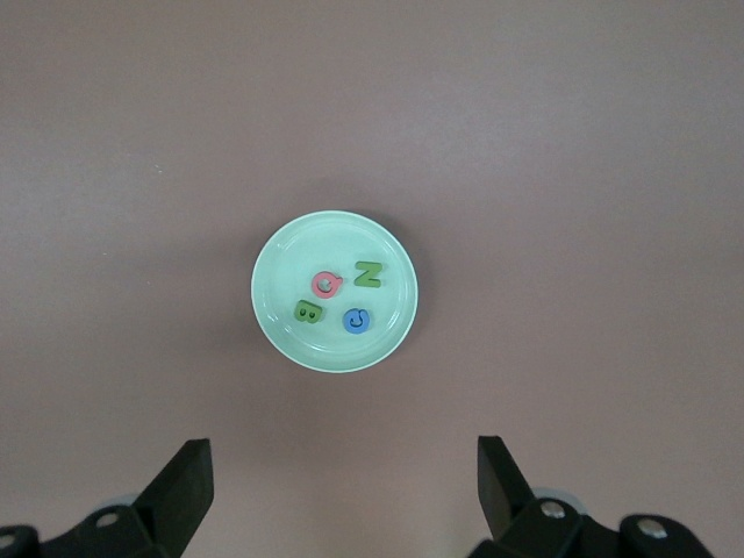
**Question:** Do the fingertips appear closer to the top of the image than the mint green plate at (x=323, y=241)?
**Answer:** No

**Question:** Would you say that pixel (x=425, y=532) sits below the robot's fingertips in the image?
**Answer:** Yes

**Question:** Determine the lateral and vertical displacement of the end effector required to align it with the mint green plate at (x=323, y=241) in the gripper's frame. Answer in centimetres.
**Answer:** Left 4.6 centimetres, then up 6.3 centimetres

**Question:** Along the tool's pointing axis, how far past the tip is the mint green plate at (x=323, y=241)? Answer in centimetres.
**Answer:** 38.7 centimetres

